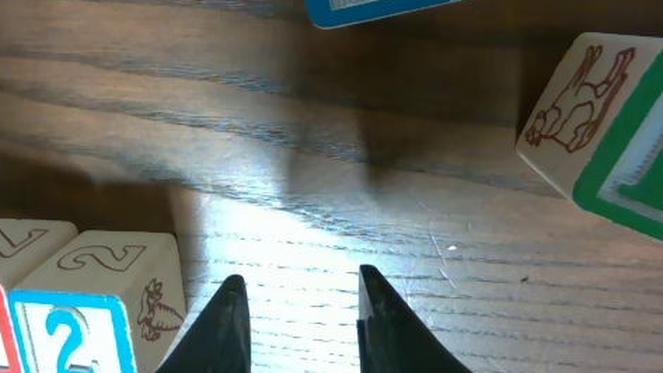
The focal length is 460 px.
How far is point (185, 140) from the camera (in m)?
0.119
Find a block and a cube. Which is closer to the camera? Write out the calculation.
Block: pixel (627, 139), depth ~ 7.4 cm
Cube: pixel (98, 302), depth ~ 10.0 cm
Compare the depths: 7.4 < 10.0
Closer to the camera: block
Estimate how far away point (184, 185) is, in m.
0.122
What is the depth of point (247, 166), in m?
0.118
